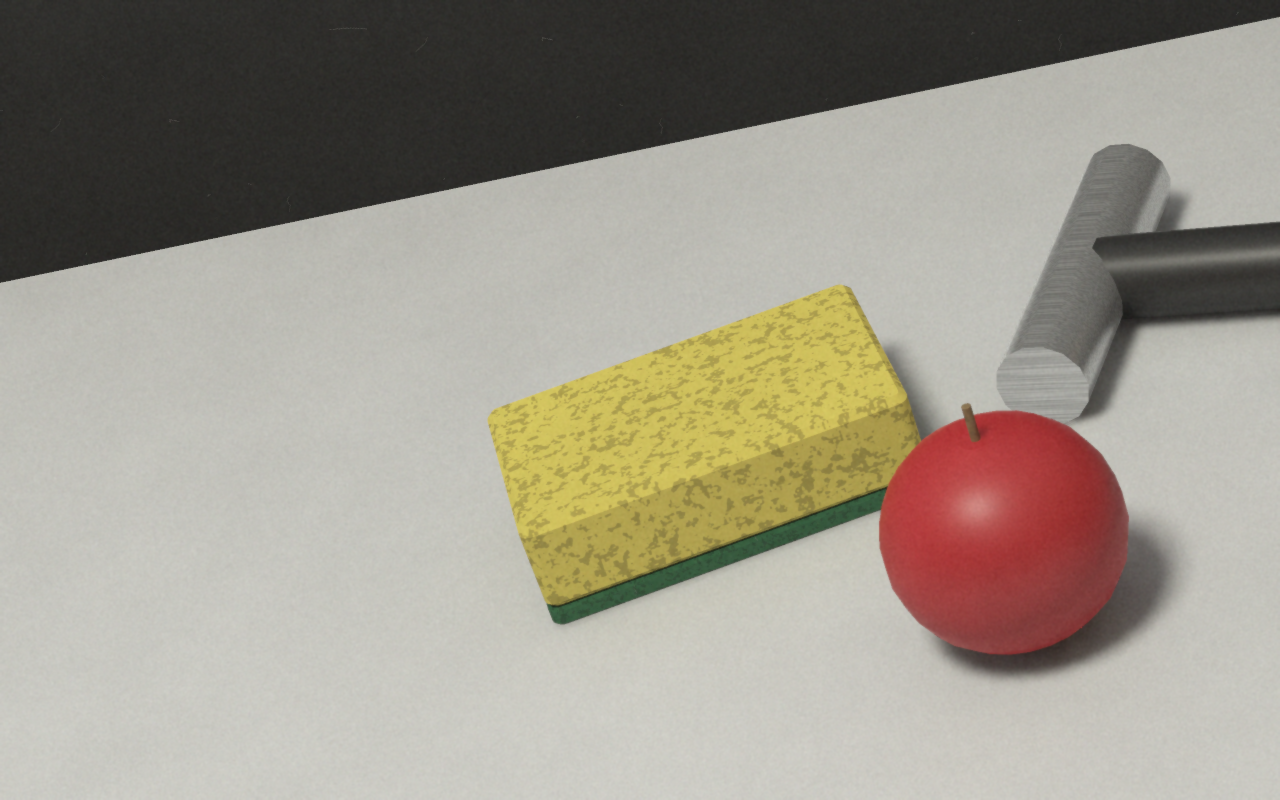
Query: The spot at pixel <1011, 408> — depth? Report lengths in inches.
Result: about 35.5 inches
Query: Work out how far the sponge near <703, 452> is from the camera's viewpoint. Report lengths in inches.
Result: about 34.7 inches
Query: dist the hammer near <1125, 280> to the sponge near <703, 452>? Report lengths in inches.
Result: about 5.4 inches
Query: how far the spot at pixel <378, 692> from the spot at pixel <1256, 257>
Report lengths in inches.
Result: about 10.9 inches
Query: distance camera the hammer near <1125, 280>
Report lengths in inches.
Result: about 36.1 inches
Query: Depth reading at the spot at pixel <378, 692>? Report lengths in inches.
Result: about 35.1 inches
